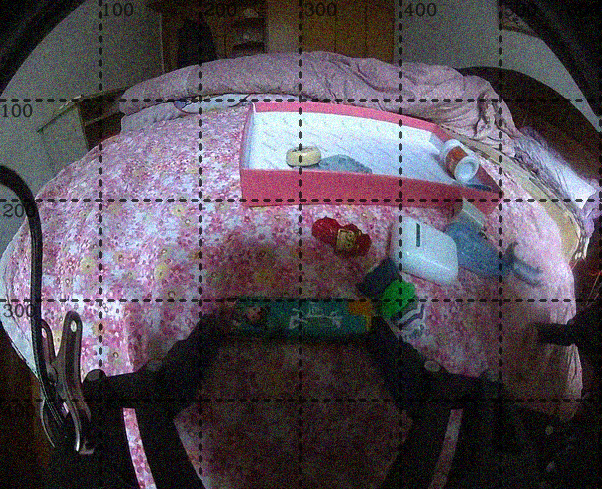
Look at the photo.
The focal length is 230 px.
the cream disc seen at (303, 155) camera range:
184 mm
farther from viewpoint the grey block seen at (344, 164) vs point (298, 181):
the grey block seen at (344, 164)
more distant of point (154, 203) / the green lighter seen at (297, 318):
point (154, 203)
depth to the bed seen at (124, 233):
149 mm
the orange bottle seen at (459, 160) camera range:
198 mm
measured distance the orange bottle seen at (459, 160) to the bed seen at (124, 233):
347 mm
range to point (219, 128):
271 mm
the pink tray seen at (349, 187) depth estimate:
159 mm
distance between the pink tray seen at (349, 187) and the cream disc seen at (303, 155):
55 mm
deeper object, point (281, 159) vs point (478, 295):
point (281, 159)
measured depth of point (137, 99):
532 mm
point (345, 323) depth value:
105 mm
